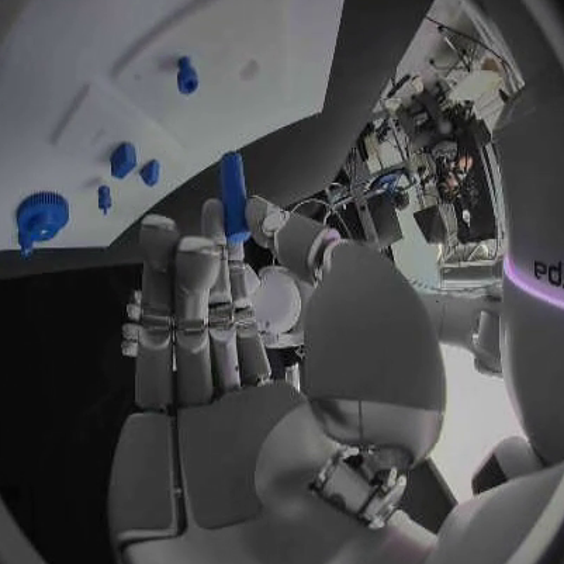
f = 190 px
Who's closer to the camera, the spot at [168, 211] or the spot at [373, 82]?
A: the spot at [373, 82] B: the spot at [168, 211]
A
Who's closer to the camera, the spot at [417, 120] or the spot at [187, 180]?
A: the spot at [417, 120] B: the spot at [187, 180]
B
Who's closer to the camera, the spot at [363, 191] or the spot at [307, 114]?
A: the spot at [307, 114] B: the spot at [363, 191]
A
Quick check: how far is the spot at [417, 120] from the spot at [363, 191]?
A: 69.8cm B: 235.5cm C: 128.2cm D: 38.0cm
C
How far is the spot at [163, 142] from where the picture was taken?
A: 51.5cm B: 13.7cm C: 26.6cm D: 99.8cm
B
